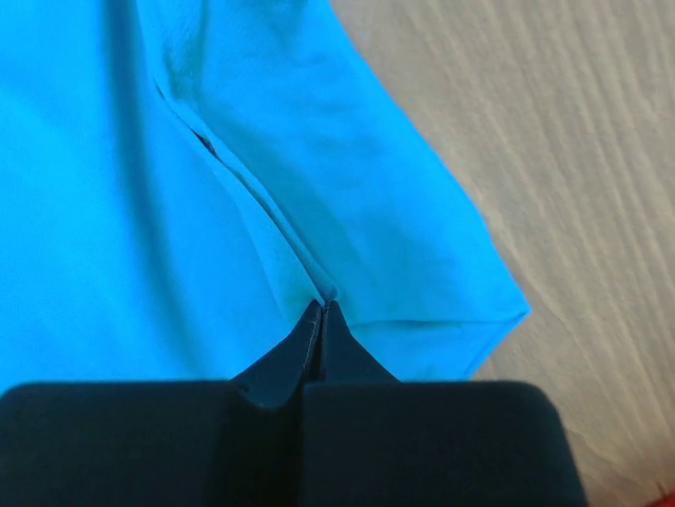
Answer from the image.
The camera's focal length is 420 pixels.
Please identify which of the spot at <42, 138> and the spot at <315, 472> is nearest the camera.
spot at <315, 472>
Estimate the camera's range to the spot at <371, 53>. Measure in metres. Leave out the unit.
0.165
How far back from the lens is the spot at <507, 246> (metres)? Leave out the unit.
0.188
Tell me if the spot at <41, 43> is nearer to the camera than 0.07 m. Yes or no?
no
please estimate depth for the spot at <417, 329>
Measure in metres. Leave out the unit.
0.195
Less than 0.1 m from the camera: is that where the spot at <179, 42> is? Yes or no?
no
